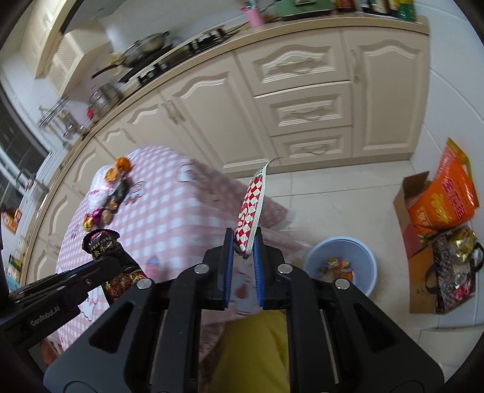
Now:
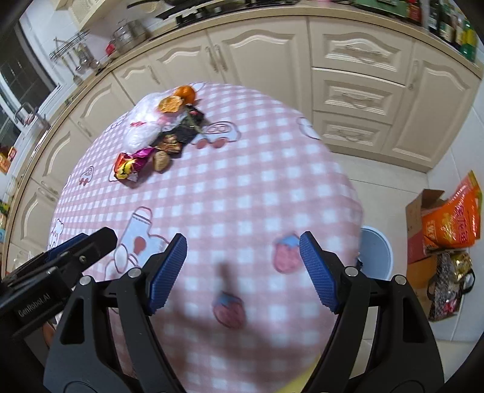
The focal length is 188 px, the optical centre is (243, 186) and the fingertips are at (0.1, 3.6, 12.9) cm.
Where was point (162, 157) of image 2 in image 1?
[106, 214]
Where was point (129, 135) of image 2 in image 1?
[89, 201]
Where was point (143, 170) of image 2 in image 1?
[100, 223]
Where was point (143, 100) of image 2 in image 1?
[97, 172]
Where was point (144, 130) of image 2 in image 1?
[97, 196]
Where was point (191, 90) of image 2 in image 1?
[126, 160]
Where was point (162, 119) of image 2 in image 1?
[107, 187]
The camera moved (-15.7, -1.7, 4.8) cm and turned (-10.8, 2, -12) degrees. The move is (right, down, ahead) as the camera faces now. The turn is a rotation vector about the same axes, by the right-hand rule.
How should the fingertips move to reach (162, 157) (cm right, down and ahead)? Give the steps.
Same point in image 1: (106, 214)
Lens distortion: too large to triangulate
Depth by eye ≈ 20.9 cm
Right of the camera ≈ -9.8 cm
Down from the camera ≈ -3.4 cm
From the fingertips = (right, down, depth) - fingertips = (-9.8, -3.4, 20.9) - (0.1, 3.6, 12.9) = (-9.9, -7.0, 8.0) cm
Between the fingers? no
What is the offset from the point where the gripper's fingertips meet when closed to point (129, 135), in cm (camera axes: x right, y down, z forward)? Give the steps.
Same point in image 1: (89, 201)
Lens distortion: too large to triangulate
Depth by eye ≈ 21.7 cm
Right of the camera ≈ -15.8 cm
Down from the camera ≈ -7.0 cm
From the fingertips = (right, down, depth) - fingertips = (-15.8, -7.0, 21.7) - (0.1, 3.6, 12.9) = (-15.9, -10.6, 8.8) cm
Between the fingers? no
